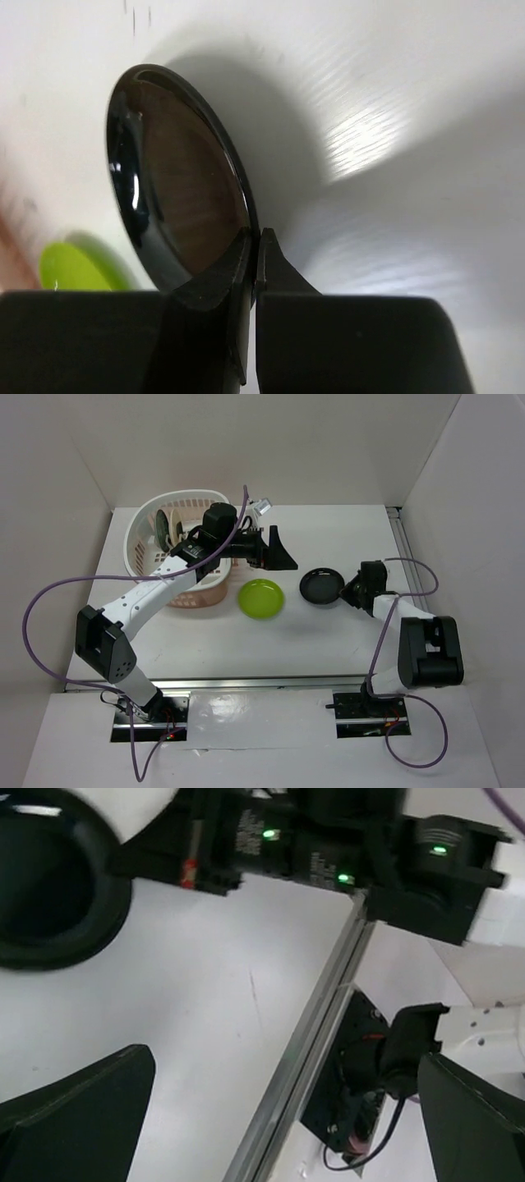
depth of the black plate located at (16, 868): 36.9 centimeters
L/R of the black plate located at (16, 868) w.r.t. gripper: left
